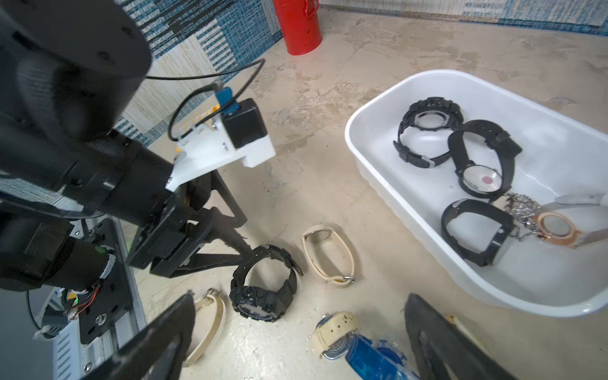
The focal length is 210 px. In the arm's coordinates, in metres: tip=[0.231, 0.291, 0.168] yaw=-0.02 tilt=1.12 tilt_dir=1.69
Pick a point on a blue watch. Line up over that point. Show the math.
Blue watch: pixel (368, 355)
Going straight down, the gripper lands at: (337, 332)
Offset right in the picture ≈ 0.023 m
Offset up in the picture ≈ -0.015 m
Picture right, in the arm's axes = (cos(yaw), sin(yaw)) = (cos(-0.02), sin(-0.02)) = (1.000, -0.020)
Picture up, in the arm's axes = (-sin(yaw), cos(yaw)) = (0.020, 1.000)
Move = offset right × picture right + offset up × picture up = 0.023 × (1.000, -0.020) + (-0.015) × (0.020, 1.000) = (0.023, -0.015) m
Target = tip + move = (0.231, 0.291) + (0.023, -0.015) = (0.254, 0.276) m
Length of the move = √(0.023² + (-0.015)²) = 0.027 m
Lined up already (within 0.02 m)? 0.027 ≥ 0.02, so no
